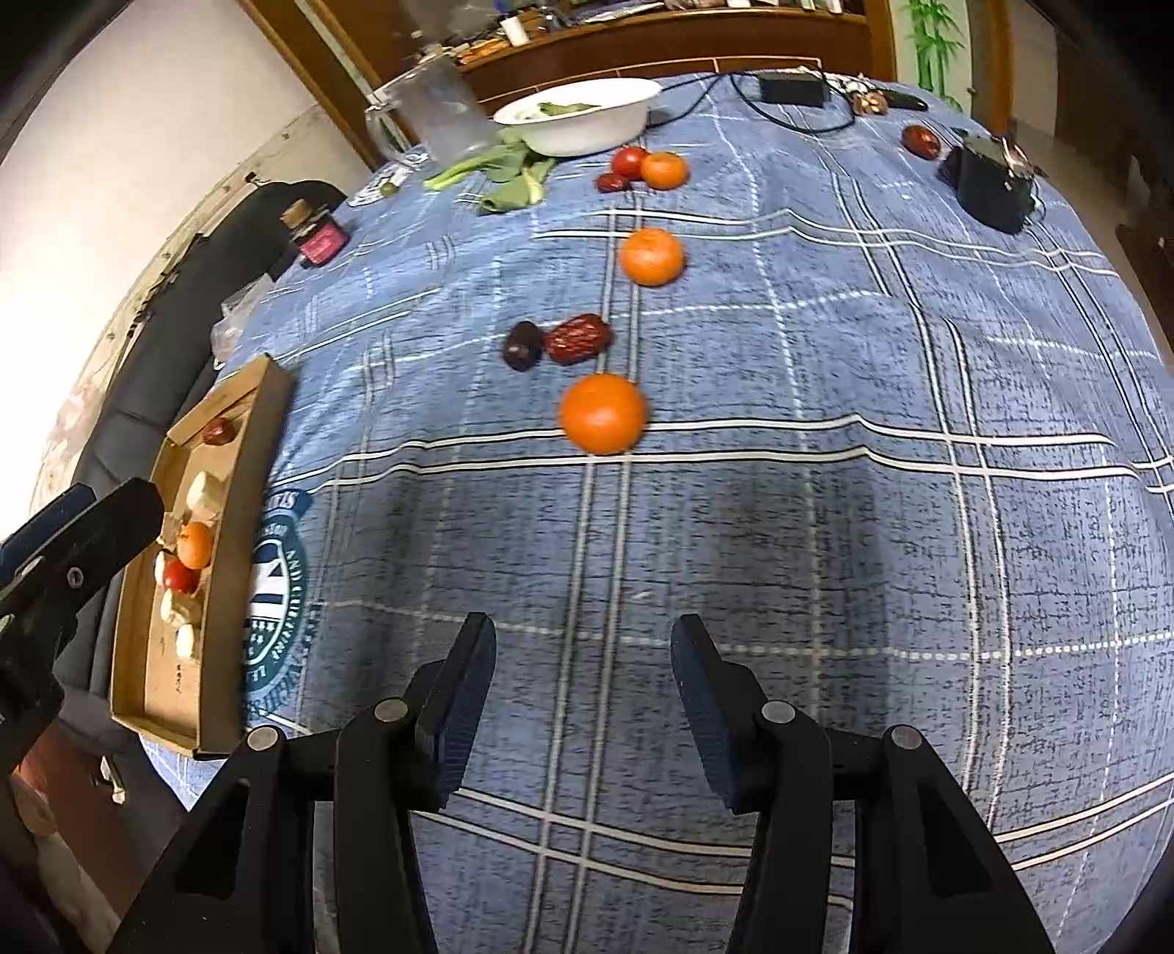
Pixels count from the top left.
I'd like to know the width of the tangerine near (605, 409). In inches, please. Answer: 1.3 inches
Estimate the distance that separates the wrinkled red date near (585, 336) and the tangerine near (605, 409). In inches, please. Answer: 2.1 inches
